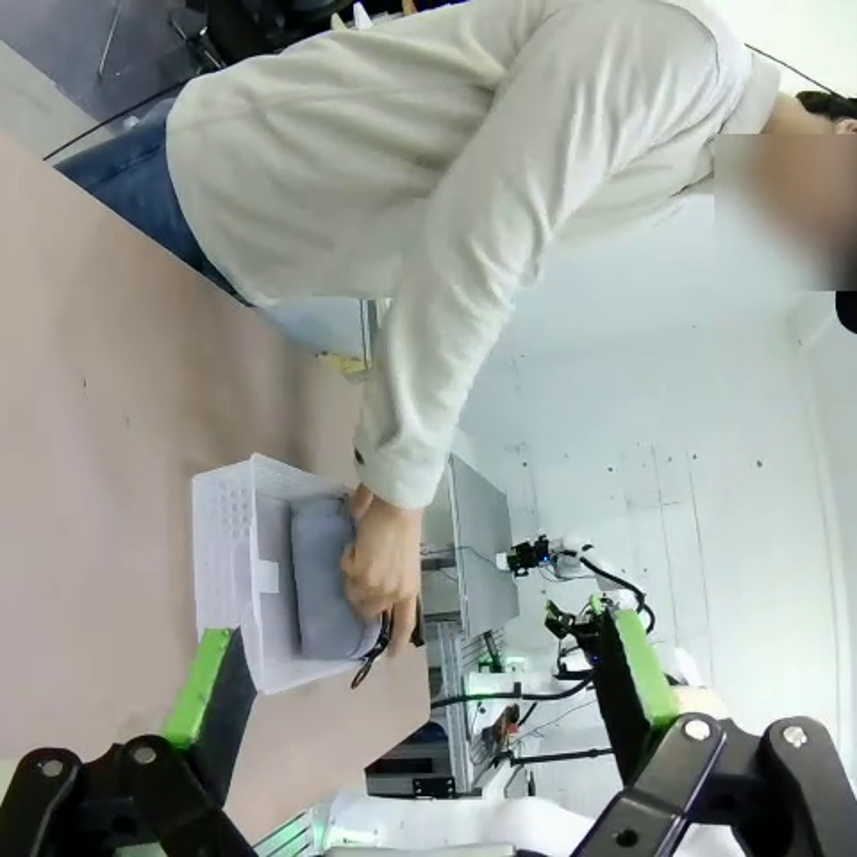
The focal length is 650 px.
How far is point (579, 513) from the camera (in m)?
3.384
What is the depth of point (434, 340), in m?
0.543
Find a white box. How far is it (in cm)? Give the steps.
Pixel: (240, 500)
Edges: (264, 455), (280, 690)
Size in pixels = √((280 − 264)² + (690 − 455)²) = 236 px
Actual size ≈ 21.4 cm
Distance from the camera = focal length × actual size ÷ size in pixels = 650 × 21.4 ÷ 236 = 58.9 cm
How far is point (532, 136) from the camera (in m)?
0.479
